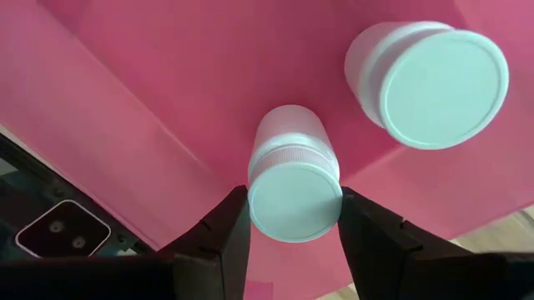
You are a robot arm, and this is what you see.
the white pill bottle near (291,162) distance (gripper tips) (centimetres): 2.0
